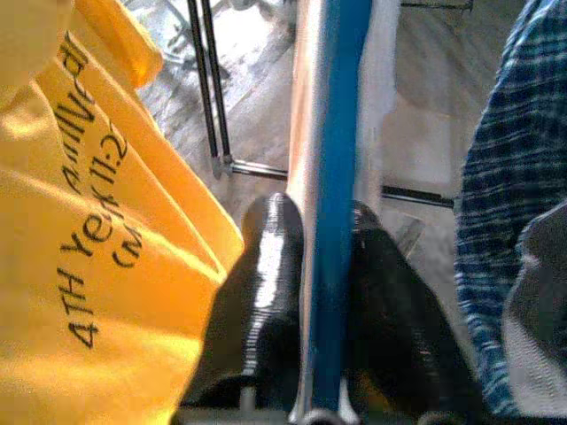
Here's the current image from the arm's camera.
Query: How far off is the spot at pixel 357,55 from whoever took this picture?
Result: 7.7 cm
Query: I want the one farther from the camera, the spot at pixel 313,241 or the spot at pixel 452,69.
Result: the spot at pixel 452,69
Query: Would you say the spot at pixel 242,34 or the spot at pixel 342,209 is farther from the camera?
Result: the spot at pixel 242,34
